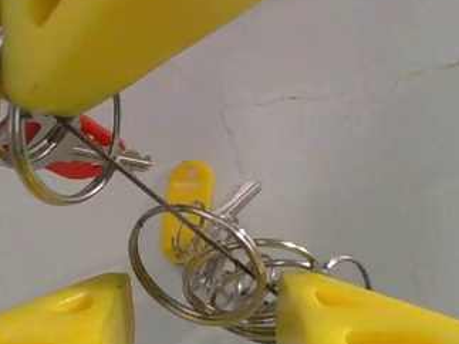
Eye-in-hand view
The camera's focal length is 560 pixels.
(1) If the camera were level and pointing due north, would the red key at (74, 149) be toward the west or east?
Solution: West.
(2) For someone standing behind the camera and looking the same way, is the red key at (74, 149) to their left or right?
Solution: Left.
